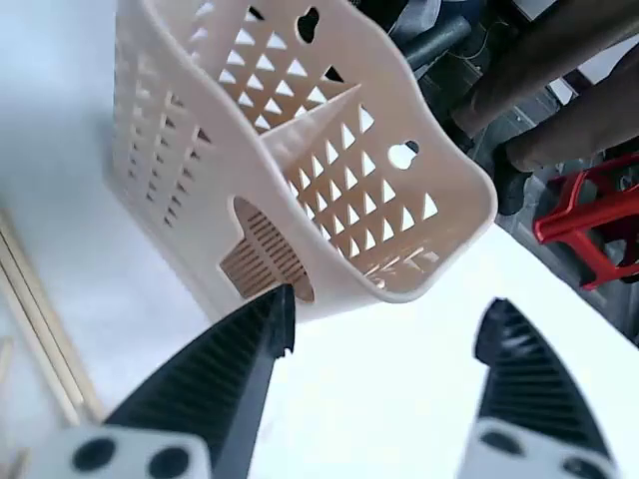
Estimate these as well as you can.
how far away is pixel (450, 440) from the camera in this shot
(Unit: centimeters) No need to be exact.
Looks like 31 cm.
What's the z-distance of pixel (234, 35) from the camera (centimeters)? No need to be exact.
Approximately 26 cm.
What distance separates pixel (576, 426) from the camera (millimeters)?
That's 82 mm.
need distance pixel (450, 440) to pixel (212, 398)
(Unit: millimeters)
Looks like 272 mm.
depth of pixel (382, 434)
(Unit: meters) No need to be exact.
Close to 0.29 m.
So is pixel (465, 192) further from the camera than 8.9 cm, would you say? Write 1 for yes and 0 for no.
1
